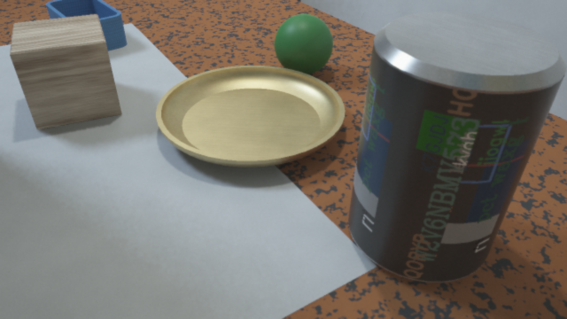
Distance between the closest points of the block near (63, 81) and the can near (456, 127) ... 18.9 centimeters
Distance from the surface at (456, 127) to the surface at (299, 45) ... 22.3 centimeters
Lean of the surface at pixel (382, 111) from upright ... 0 degrees
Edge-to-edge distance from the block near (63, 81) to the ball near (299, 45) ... 13.3 centimeters
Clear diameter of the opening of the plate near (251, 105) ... 12.6 centimeters
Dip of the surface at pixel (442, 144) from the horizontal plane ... 90 degrees
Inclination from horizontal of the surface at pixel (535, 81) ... 45 degrees
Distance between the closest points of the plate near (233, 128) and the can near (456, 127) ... 4.0 centimeters
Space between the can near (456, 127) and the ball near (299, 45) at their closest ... 14.3 centimeters
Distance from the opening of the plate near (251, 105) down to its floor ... 1.2 centimeters
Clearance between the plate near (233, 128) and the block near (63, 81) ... 3.2 centimeters
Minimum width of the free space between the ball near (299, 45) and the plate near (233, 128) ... 0.9 centimeters
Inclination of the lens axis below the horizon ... 37 degrees
